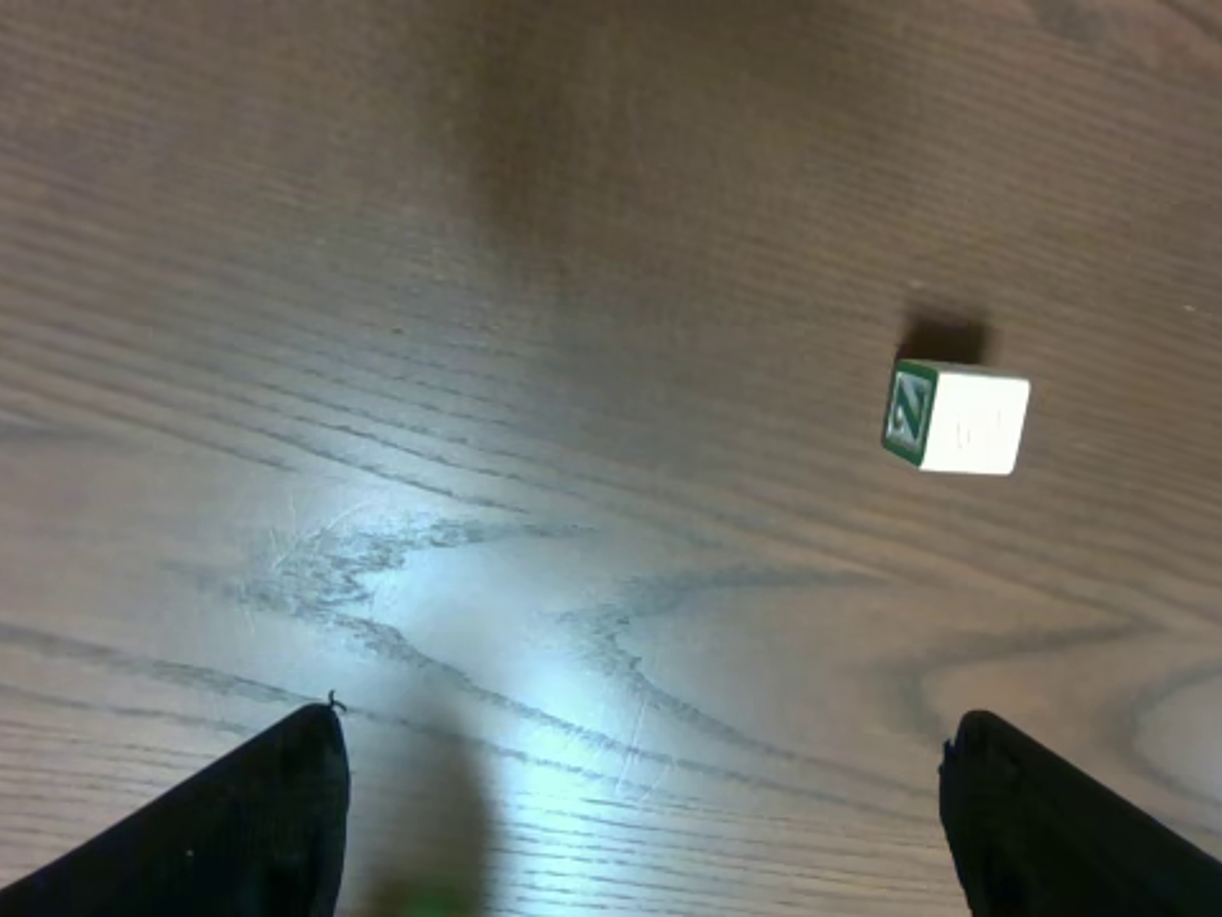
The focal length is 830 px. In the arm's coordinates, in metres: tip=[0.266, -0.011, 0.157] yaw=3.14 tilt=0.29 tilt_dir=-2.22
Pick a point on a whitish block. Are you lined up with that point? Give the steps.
Whitish block: at (955, 416)
Where the gripper would land: (548, 451)
Error right in the picture ≈ 0.115 m
Error up in the picture ≈ 0.014 m
Picture right, in the arm's axes = (cos(yaw), sin(yaw)) = (cos(3.14), sin(3.14)) = (-1.000, 0.002)
Picture up, in the arm's axes = (-sin(yaw), cos(yaw)) = (-0.002, -1.000)
Move = error right * picture right + error up * picture up = 0.115 * (-1.000, 0.002) + 0.014 * (-0.002, -1.000) = (-0.115, -0.014) m
Goal = tip + move = (0.266, -0.011) + (-0.115, -0.014) = (0.151, -0.025) m
Distance to move = sqrt((-0.115)^2 + (-0.014)^2) = 0.116 m
Lined up (within 0.02 m)? 0.116 >= 0.02, so no
